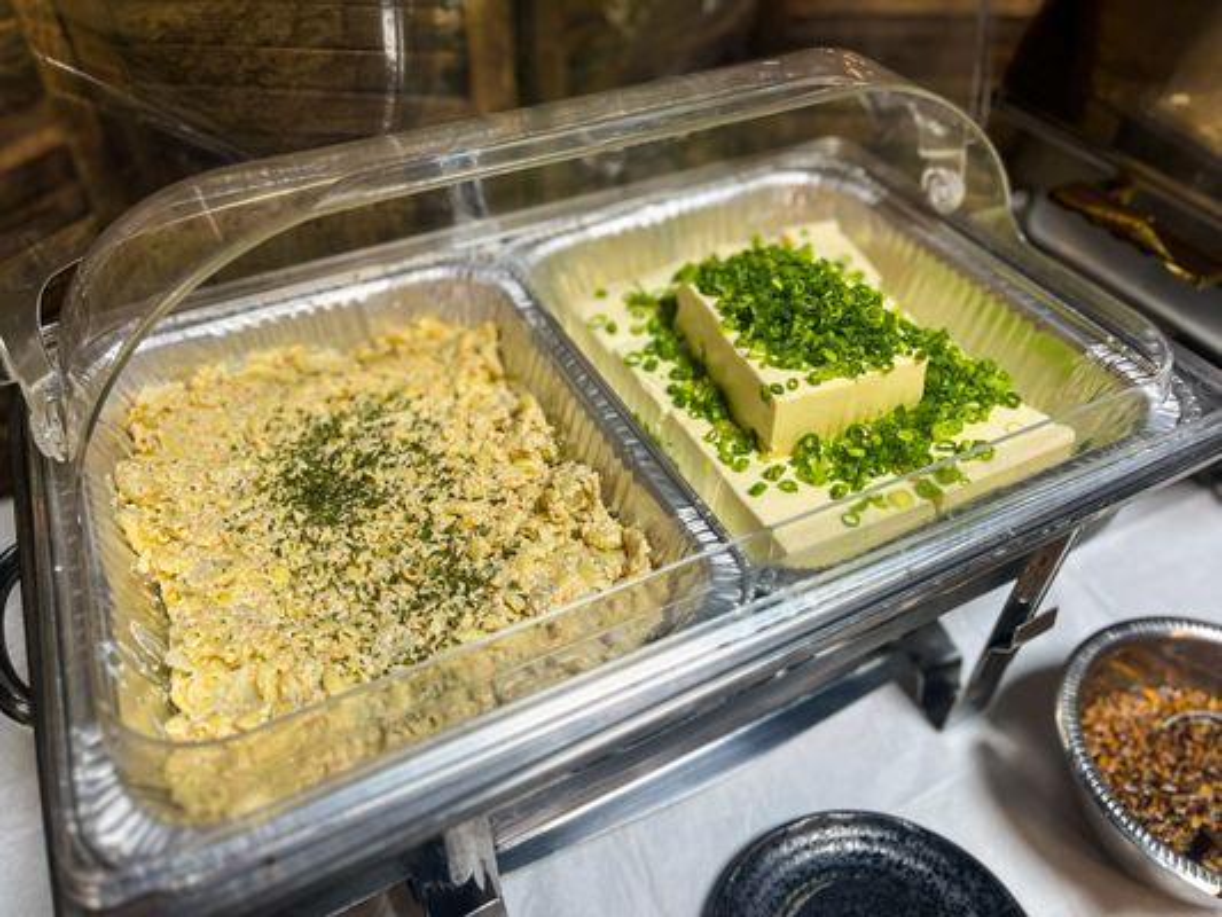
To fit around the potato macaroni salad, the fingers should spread 20.1 cm.
